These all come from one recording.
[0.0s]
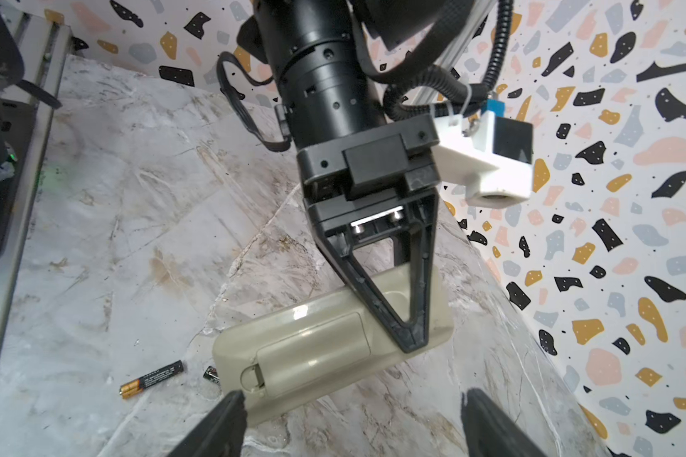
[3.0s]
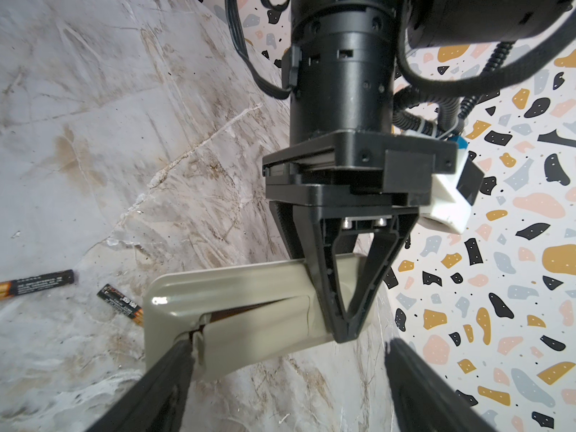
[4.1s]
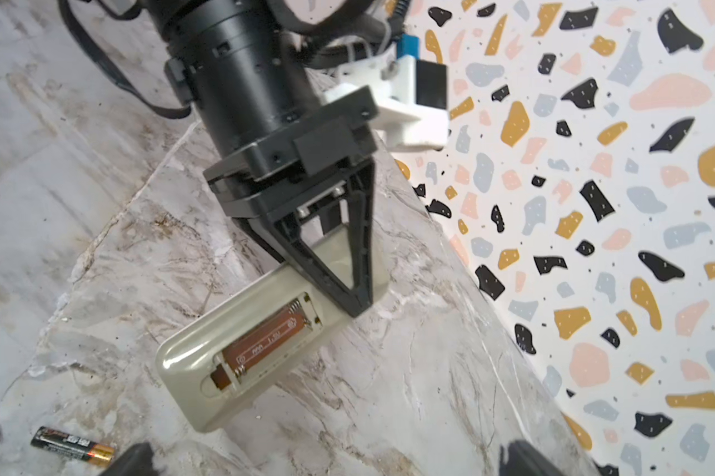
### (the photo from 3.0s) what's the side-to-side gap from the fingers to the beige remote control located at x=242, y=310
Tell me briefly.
Probably 2.2 centimetres left.

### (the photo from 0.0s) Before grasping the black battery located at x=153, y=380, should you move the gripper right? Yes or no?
no

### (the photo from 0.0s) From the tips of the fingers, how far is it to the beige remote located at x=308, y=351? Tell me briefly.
5.7 centimetres from the fingertips.

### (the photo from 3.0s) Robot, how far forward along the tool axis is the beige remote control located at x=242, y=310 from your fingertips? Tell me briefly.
That'd be 2.7 centimetres.

